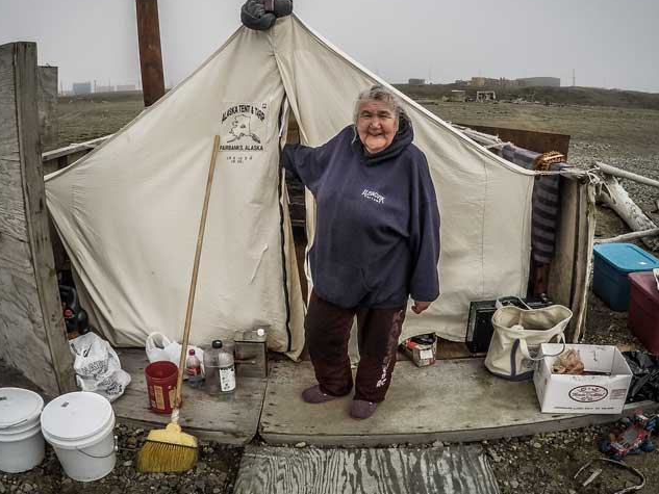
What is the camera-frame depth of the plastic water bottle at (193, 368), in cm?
339.5
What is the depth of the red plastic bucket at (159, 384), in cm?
306.2
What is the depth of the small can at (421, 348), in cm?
360.2
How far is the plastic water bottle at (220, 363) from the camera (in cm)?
328.9
